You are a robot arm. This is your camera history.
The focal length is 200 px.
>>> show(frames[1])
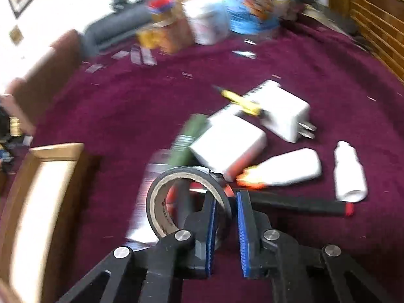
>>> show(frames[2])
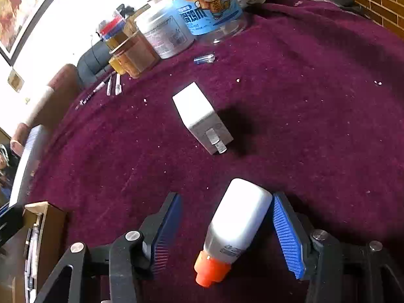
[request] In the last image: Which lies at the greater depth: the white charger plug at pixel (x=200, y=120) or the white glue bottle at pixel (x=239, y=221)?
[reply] The white charger plug
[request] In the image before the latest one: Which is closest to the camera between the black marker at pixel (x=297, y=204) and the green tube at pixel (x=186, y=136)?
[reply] The black marker
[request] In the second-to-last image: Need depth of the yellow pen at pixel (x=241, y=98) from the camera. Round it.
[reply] 24 cm
